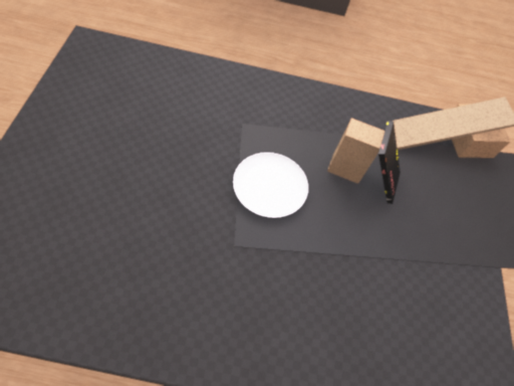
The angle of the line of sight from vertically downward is 32 degrees.
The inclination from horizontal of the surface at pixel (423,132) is 22 degrees.
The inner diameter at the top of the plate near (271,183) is 129 millimetres.
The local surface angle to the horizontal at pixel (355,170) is 90 degrees.
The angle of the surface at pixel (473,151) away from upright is 0 degrees.
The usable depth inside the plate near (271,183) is 11 millimetres.
